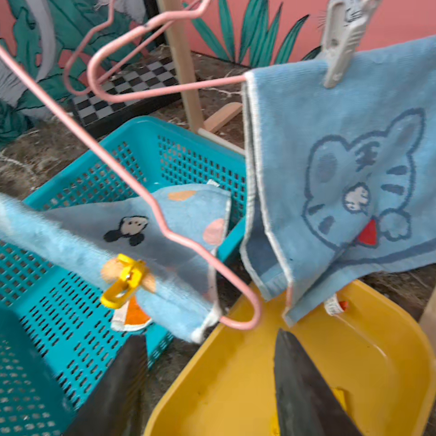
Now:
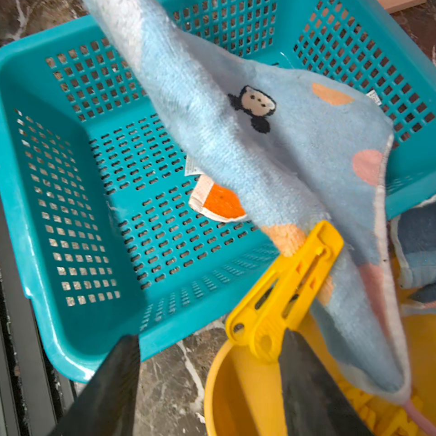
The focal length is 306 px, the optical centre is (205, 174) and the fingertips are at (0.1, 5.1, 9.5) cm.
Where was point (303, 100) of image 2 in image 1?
[164, 207]
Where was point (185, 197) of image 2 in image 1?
[109, 324]
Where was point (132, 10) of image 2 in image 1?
out of view
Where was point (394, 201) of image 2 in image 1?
[225, 245]
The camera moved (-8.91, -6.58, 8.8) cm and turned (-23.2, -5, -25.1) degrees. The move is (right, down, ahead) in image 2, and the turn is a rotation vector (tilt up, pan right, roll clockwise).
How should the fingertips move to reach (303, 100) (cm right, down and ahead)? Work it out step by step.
In image 1: (164, 207)
Lens distortion: small
Corrected for the turn = (164, 207) rotated by (23.2, 5, 25.1) degrees = (206, 69)
Parallax in x = 206 − 303 = -97 px
Pixels from centre = 206 − 205 = 1 px
Depth = (focal length × move right − pixels from centre × move ahead) ÷ parallax = (306 × (-8.91) − 1 × 8.8) ÷ (-97) = (-2726.46 − 8.8) ÷ (-97) = -2735.26 ÷ (-97) = 28.2 cm
Right of the camera ≈ 9.0 cm
Down from the camera ≈ -6.3 cm
Offset = (right, down, depth) − fingertips = (9.0, -6.3, 28.2) − (0.1, 5.1, 9.5) = (8.9, -11.4, 18.7) cm
Would the fingertips close on that exact spot? no
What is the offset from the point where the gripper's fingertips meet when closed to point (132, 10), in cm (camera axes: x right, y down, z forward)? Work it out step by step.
In image 1: out of view, so can't triangulate
Depth ≈ 12.6 cm
Right of the camera ≈ -3.0 cm
Down from the camera ≈ -6.3 cm
Offset = (right, down, depth) − fingertips = (-3.0, -6.3, 12.6) − (0.1, 5.1, 9.5) = (-3.1, -11.4, 3.1) cm
Would the fingertips close on that exact spot? no
